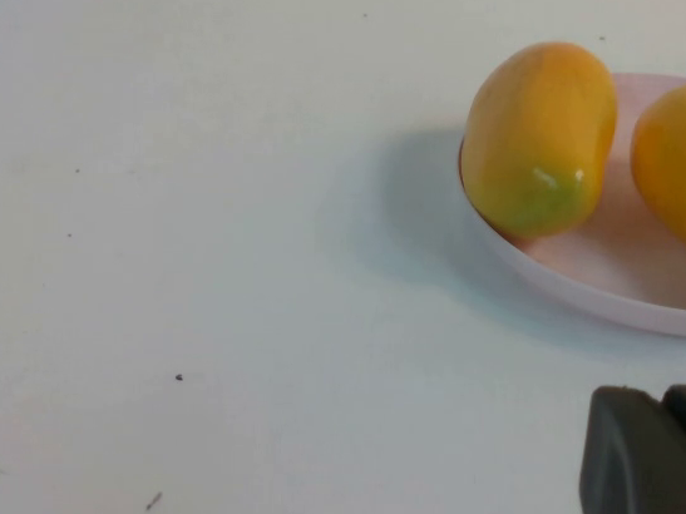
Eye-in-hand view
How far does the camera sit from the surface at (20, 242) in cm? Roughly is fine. 35
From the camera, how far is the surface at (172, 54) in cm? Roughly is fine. 49
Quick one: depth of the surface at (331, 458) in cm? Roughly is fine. 25
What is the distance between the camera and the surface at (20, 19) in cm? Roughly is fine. 54
